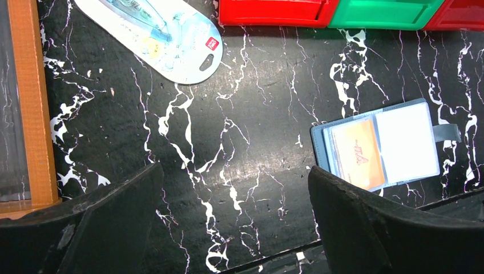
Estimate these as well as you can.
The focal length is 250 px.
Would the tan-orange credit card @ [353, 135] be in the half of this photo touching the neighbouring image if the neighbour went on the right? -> Yes
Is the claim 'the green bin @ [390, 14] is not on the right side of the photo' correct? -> No
